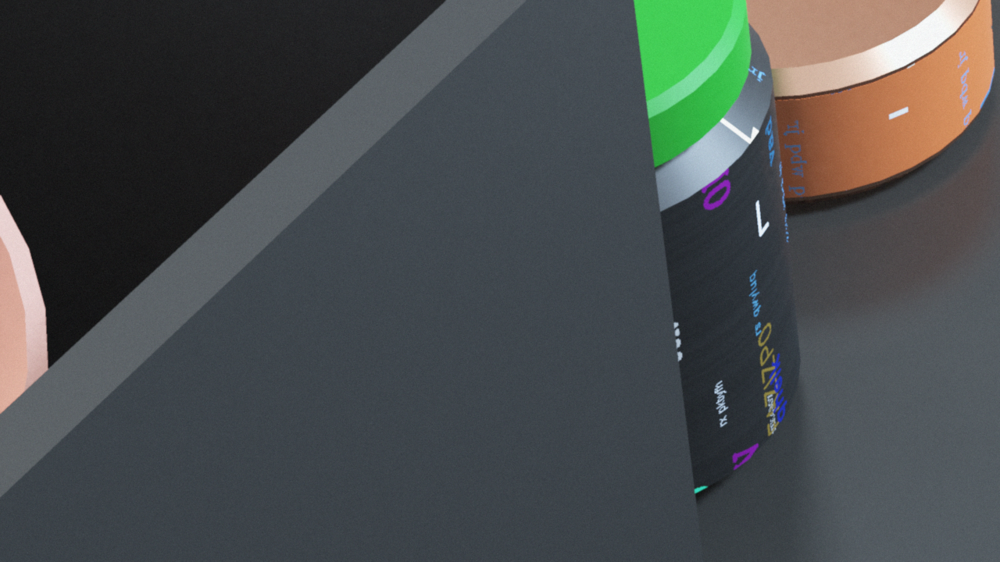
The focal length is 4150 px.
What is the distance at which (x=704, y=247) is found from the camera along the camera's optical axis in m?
0.749

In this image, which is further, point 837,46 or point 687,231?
point 837,46

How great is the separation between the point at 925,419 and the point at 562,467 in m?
0.139

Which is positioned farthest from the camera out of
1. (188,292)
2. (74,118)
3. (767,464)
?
(767,464)

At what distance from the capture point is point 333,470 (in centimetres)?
62.2

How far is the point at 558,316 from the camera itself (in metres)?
0.664

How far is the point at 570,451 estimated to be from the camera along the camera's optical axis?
0.680 meters

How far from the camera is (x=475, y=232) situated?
63.5 cm

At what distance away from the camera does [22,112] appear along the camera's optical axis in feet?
2.470

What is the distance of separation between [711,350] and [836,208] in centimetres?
9.6

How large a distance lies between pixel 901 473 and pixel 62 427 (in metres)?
0.262

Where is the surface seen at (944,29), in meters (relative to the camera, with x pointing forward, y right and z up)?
(0.840, 0.090, 0.051)

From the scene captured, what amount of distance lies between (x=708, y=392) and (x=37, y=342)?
18.7 centimetres

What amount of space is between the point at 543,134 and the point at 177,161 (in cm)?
11.0

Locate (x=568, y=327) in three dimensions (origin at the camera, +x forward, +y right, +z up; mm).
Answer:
(667, 11, -7)

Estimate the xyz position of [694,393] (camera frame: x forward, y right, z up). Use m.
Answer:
(0.767, 0.036, -0.021)

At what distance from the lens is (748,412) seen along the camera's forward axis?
30.73 inches

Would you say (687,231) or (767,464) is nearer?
(687,231)

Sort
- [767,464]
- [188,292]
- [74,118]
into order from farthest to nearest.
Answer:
1. [767,464]
2. [74,118]
3. [188,292]

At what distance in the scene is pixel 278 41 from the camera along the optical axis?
69.6cm

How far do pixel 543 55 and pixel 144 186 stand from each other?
0.426 feet

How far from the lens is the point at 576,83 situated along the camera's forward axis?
64.7cm

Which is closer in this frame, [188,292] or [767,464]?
[188,292]
